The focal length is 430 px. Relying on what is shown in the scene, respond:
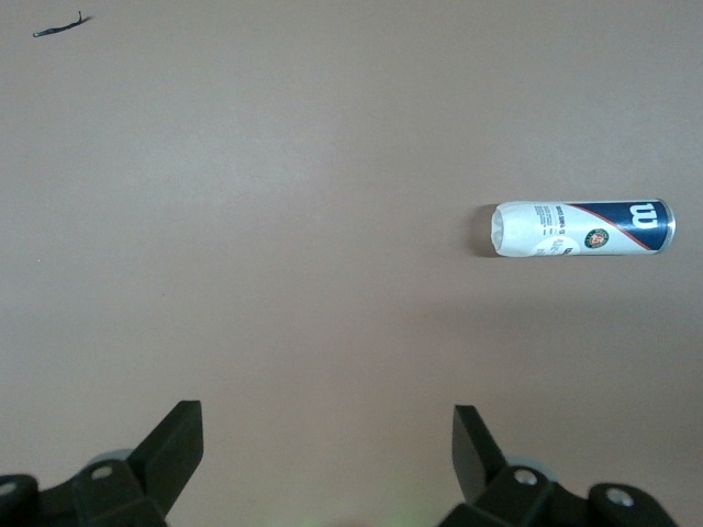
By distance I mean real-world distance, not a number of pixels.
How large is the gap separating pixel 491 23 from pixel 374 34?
0.527 ft

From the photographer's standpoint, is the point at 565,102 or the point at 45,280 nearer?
the point at 565,102

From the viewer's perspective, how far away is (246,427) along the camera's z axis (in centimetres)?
68.0

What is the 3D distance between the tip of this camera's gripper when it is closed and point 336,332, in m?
0.487

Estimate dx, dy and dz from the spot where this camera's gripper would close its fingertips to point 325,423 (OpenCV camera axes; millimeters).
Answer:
(-36, 184, 510)

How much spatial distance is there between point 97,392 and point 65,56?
50.7 cm

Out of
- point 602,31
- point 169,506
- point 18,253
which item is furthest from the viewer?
point 18,253

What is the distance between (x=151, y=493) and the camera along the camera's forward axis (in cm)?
11.6

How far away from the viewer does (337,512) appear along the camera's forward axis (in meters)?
0.699

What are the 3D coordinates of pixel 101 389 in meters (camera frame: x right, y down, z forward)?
(-0.407, 0.194, 0.678)

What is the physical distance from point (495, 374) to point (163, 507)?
59.9 cm

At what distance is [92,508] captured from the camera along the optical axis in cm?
9.0

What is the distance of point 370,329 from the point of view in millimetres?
648

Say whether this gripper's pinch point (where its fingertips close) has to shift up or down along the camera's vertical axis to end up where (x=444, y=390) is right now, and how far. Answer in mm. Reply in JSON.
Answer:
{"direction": "down", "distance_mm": 127}

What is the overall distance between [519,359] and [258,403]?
0.411m

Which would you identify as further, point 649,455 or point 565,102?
point 649,455

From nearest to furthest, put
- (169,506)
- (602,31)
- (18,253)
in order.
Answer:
1. (169,506)
2. (602,31)
3. (18,253)

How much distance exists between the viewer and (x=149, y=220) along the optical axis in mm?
633

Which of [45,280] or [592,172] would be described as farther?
[45,280]

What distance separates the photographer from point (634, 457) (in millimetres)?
665

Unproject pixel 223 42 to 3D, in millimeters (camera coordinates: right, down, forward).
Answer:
(-184, -316, 591)

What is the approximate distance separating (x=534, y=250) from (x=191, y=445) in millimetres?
515

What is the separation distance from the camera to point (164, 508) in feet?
0.410

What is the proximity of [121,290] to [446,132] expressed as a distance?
54.1cm

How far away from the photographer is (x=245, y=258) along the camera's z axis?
63.7 centimetres

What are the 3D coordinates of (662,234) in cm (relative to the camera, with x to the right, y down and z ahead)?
(39.3, -4.3, 53.9)

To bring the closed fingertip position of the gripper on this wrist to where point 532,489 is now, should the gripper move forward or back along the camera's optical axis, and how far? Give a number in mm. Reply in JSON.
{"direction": "back", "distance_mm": 65}
